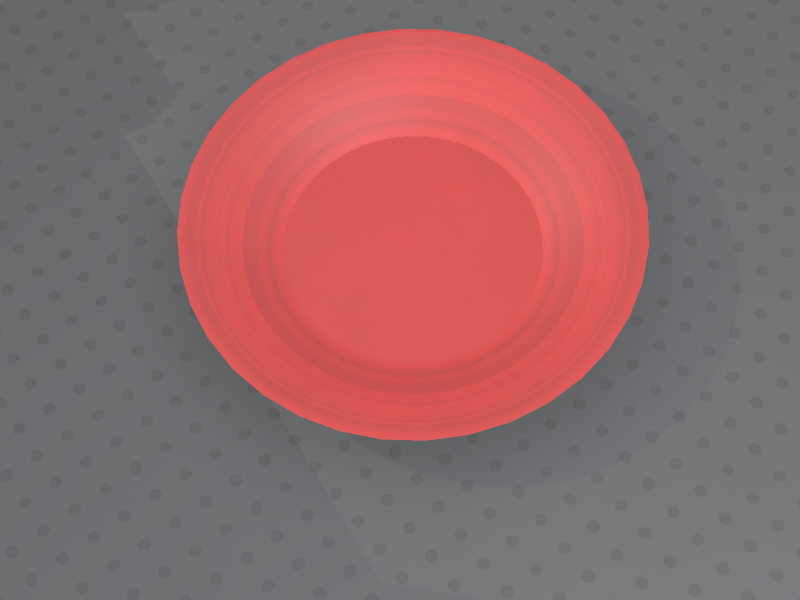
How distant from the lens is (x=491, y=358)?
23.26 inches

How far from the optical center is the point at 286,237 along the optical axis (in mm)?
620

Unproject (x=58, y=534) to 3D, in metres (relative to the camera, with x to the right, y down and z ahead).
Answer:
(-0.124, 0.085, 0.571)

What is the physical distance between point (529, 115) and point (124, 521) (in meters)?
0.22

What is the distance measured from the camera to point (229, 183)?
0.62 meters

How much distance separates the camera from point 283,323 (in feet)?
1.96

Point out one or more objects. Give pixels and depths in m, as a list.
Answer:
- plate (413,234): 0.619 m

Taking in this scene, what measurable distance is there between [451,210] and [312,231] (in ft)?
0.18

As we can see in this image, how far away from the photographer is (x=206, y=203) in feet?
2.00

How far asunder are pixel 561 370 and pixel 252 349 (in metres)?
0.11

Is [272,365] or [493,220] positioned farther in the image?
[493,220]

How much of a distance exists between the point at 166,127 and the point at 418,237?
4.61 inches

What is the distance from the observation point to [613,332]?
0.58 m

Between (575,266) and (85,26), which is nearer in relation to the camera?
(575,266)

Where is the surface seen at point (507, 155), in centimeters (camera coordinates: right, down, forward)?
(4.3, -5.8, 63.2)

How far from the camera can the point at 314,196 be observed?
628mm

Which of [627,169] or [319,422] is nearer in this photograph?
[319,422]

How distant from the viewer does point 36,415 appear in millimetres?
592
